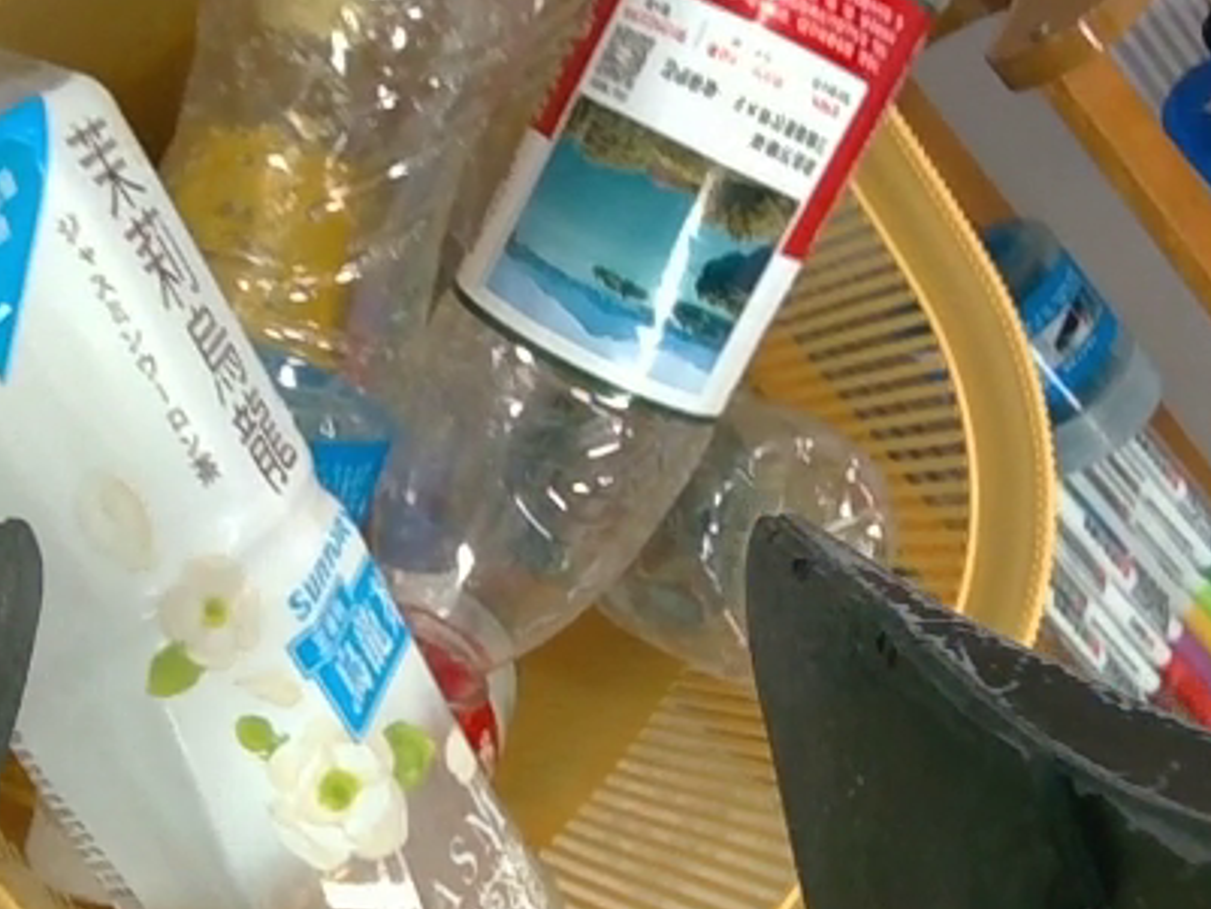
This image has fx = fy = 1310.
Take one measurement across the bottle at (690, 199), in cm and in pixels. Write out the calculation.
Real size ≈ 5.8 cm
Opposite edges: (535, 122), (803, 255)
Size in pixels = √((803 - 535)² + (255 - 122)²) = 299 px
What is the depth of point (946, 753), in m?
0.09
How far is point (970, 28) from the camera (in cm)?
45.6
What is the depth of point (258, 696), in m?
0.18
